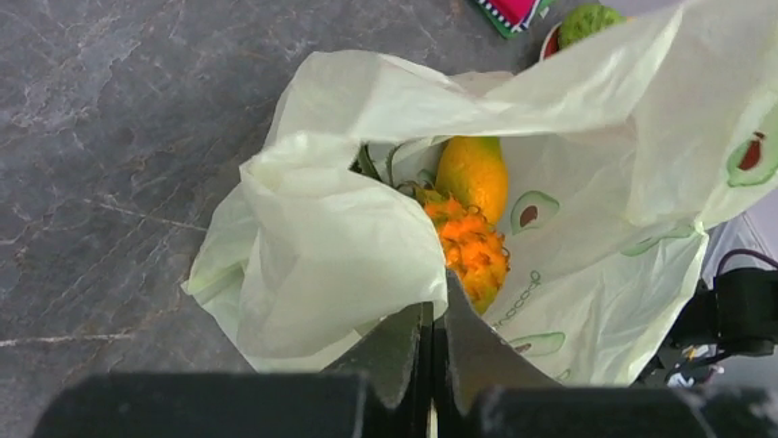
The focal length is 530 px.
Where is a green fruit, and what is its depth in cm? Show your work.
Location: (589, 18)
Opposite edges: (559, 32), (612, 8)
Size in pixels = √((612 - 559)² + (32 - 8)²) = 58 px
Actual size ≈ 6.1 cm
Depth = focal length × actual size / size in pixels = 530 × 6.1 / 58 = 55.7 cm
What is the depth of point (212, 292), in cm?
36.1
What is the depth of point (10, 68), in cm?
32.7
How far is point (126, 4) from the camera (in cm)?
37.6
